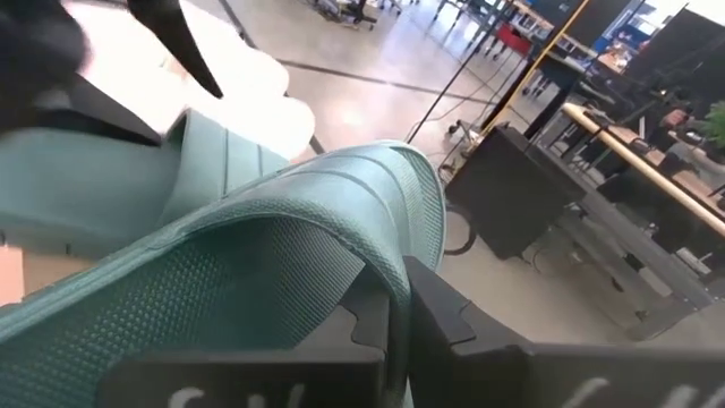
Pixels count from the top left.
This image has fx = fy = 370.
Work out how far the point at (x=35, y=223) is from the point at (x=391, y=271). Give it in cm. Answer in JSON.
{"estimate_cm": 20.1}
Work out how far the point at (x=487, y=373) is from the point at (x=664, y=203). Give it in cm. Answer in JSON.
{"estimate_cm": 255.9}
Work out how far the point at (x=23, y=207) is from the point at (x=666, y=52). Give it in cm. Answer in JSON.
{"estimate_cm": 400.7}
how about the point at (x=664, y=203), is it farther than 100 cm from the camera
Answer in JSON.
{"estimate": true}
